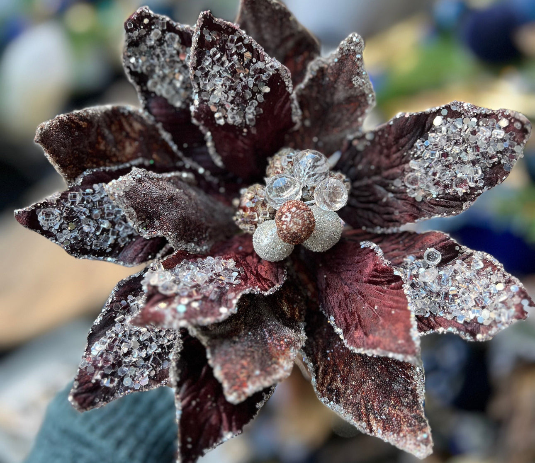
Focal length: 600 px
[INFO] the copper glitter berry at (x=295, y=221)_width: 0.7 inches
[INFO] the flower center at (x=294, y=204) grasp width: 1.9 inches
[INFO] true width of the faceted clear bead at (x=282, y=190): 0.6 inches
